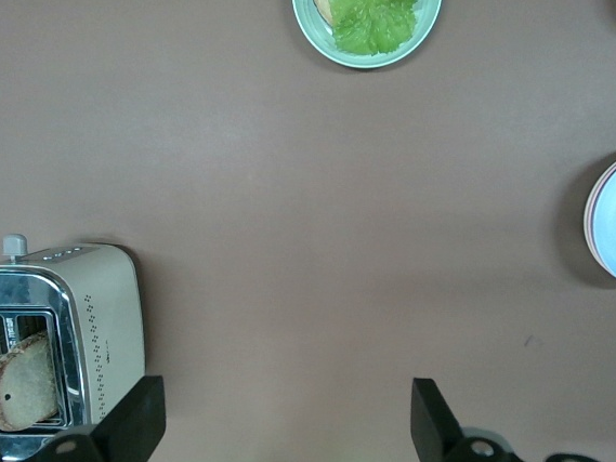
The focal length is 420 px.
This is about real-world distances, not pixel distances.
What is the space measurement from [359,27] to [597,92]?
0.341 m

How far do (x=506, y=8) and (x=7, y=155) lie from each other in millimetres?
748

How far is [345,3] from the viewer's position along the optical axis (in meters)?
0.547

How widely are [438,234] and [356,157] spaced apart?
0.166m

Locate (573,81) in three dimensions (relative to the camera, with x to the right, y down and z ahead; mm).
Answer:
(367, -207, 577)

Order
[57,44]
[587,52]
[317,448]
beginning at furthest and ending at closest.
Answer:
[317,448] > [57,44] > [587,52]

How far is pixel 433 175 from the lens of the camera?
23.86 inches

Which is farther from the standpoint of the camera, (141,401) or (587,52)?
(587,52)

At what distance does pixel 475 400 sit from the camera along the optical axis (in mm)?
649

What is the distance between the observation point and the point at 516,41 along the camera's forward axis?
1.885ft

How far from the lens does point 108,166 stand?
63.0cm

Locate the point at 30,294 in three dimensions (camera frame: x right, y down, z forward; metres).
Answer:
(-0.319, 0.074, 0.482)

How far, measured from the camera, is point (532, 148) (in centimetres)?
59.3

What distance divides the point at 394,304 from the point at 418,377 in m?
0.125

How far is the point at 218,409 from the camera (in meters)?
0.677

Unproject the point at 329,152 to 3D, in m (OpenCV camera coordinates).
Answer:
(0.031, -0.114, 0.610)

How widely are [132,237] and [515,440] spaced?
687mm

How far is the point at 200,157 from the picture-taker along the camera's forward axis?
0.621 metres

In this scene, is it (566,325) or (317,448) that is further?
(317,448)

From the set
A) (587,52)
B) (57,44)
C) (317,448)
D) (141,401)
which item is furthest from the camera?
(317,448)

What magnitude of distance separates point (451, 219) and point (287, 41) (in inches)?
13.57

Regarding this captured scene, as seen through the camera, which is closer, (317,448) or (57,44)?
(57,44)

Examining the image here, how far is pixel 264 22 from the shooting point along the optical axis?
590 millimetres
